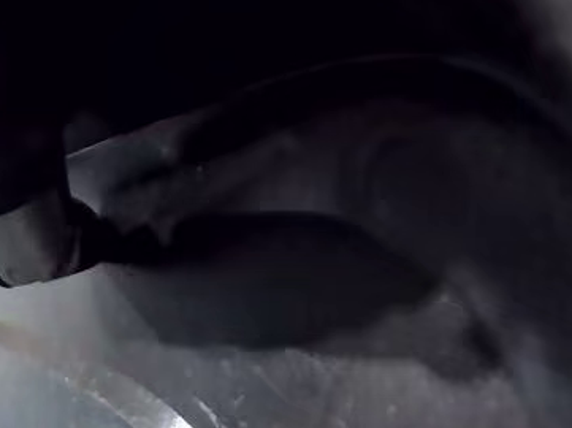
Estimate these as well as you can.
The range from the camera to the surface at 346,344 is 9.6 cm.
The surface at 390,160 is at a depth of 10.3 cm.
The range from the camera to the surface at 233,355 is 10.3 cm.
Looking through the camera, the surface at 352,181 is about 10.5 cm away.
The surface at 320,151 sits 10.8 cm from the camera.
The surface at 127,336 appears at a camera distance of 11.7 cm.
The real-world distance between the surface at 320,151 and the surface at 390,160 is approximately 1.5 cm.
